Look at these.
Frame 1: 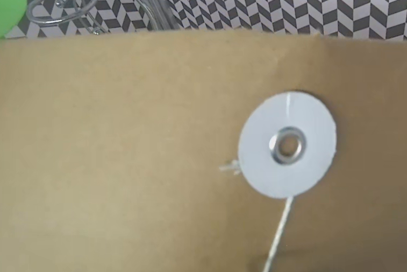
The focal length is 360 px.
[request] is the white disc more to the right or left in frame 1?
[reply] right
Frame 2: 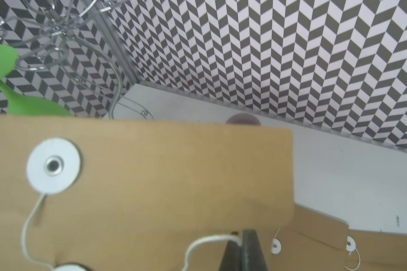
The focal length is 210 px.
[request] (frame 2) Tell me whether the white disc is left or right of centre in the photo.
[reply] left
